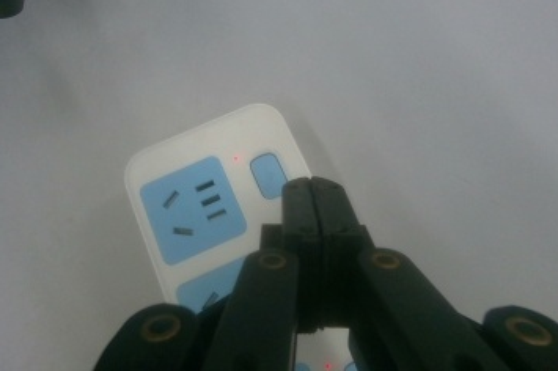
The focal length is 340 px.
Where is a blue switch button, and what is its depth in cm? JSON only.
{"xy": [264, 175], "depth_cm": 13.6}
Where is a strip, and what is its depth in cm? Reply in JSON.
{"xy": [183, 206], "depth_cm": 13.4}
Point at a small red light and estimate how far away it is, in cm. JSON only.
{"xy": [236, 157], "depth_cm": 13.9}
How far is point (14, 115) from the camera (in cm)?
17.4
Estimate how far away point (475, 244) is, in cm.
15.8
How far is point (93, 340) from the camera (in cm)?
15.1
